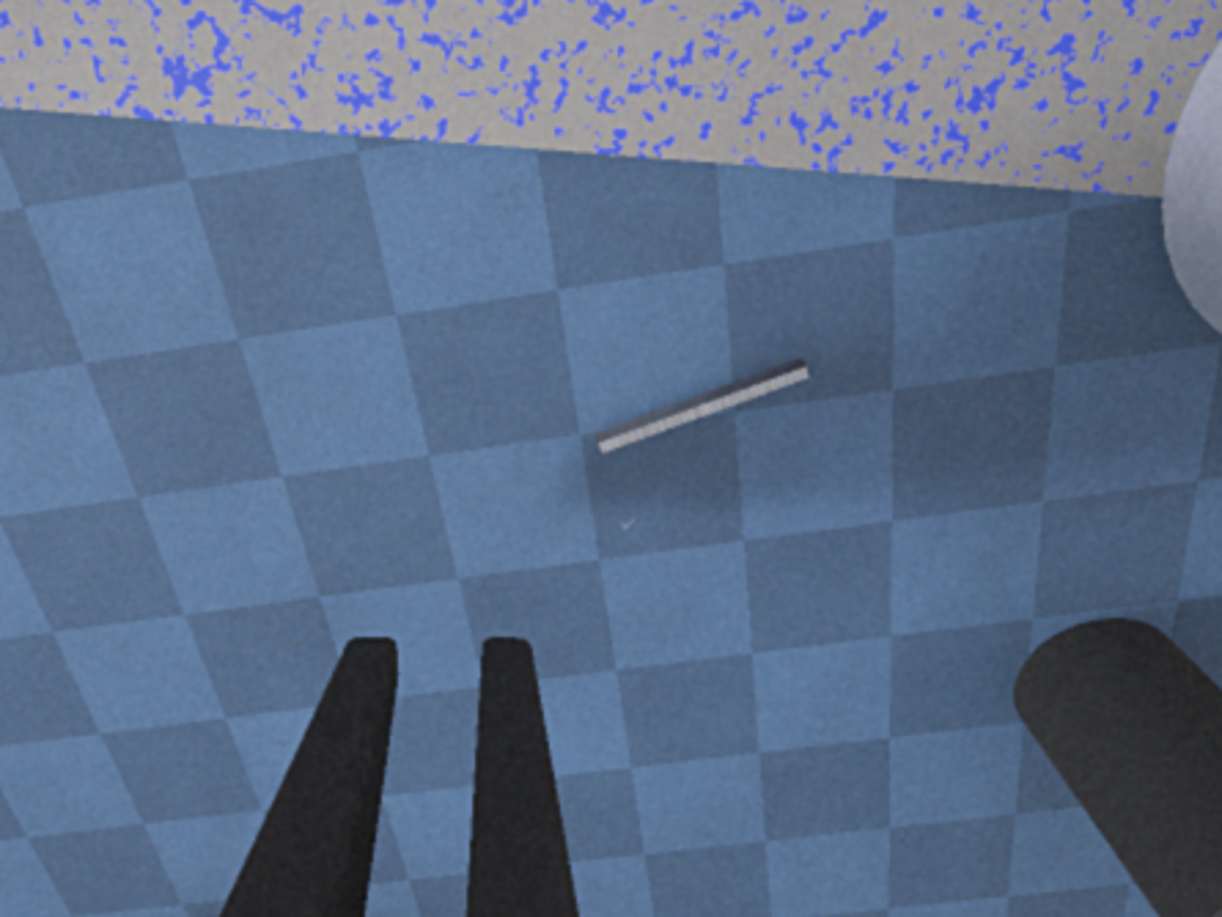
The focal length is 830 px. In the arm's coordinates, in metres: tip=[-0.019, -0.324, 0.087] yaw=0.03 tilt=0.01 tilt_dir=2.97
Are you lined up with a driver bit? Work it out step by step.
Driver bit: pixel (701, 404)
Spot straight below the gripper: (457, 524)
Error right in the picture ≈ 0.041 m
Error up in the picture ≈ 0.027 m
Picture right, in the arm's axes = (cos(yaw), sin(yaw)) = (cos(0.03), sin(0.03)) = (1.000, 0.030)
Picture up, in the arm's axes = (-sin(yaw), cos(yaw)) = (-0.030, 1.000)
Move = error right × picture right + error up × picture up = 0.041 × (1.000, 0.030) + 0.027 × (-0.030, 1.000) = (0.040, 0.028) m
Target = tip + move = (-0.019, -0.324) + (0.040, 0.028) = (0.021, -0.296) m
Distance to move = √(0.040² + 0.028²) = 0.049 m
Lined up (within 0.02 m)? 0.049 ≥ 0.02, so no
